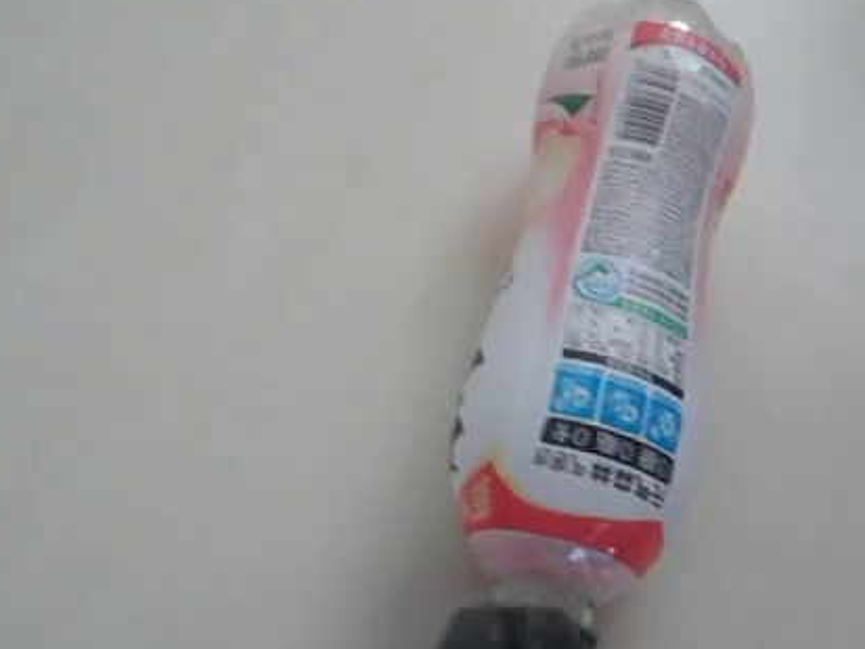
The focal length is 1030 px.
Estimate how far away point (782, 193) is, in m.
0.36
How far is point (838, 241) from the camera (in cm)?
35.6
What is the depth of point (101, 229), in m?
0.32
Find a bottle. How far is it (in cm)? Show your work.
Location: (608, 321)
Endpoints: (501, 289), (695, 326)
Size in the image = √((695 - 501)² + (326 - 289)²) = 197 px
True size ≈ 5.3 cm
Distance from the camera = focal length · true size / size in the image = 1030 · 5.3 / 197 = 27.7 cm
